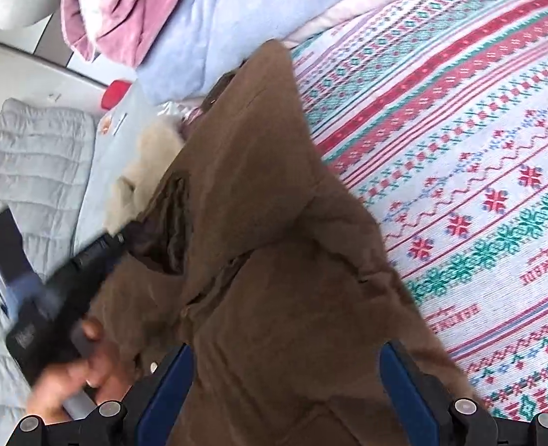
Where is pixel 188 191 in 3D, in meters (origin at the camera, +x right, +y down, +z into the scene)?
(-0.088, -0.034, 0.307)

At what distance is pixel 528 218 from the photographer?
0.413 ft

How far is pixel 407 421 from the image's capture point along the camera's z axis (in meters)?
0.07

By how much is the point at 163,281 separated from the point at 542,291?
29.5 cm

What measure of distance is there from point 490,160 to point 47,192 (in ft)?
4.11

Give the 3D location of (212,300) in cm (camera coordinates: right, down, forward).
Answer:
(-5.1, 6.2, 24.0)

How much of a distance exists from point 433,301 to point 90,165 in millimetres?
1314

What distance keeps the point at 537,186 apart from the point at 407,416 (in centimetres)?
14.6

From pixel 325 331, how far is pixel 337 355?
0.02 m

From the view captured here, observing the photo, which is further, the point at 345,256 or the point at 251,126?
the point at 251,126

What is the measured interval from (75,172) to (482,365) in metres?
1.33

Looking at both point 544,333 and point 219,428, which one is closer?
point 544,333

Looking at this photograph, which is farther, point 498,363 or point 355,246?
point 355,246

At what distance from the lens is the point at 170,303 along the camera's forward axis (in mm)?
281

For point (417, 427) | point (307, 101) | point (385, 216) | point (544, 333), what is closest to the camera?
point (417, 427)

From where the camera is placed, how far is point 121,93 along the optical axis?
1.59 metres

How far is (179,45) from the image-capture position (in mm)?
306

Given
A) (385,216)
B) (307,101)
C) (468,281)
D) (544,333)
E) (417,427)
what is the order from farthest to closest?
(307,101)
(385,216)
(468,281)
(544,333)
(417,427)

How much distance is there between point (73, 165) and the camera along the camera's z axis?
106.0 centimetres

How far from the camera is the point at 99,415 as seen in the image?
6.2 centimetres

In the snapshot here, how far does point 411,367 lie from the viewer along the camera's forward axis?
3.27 inches

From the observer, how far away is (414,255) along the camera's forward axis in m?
0.17

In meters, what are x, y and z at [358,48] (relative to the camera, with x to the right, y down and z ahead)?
(0.079, -0.173, 0.257)
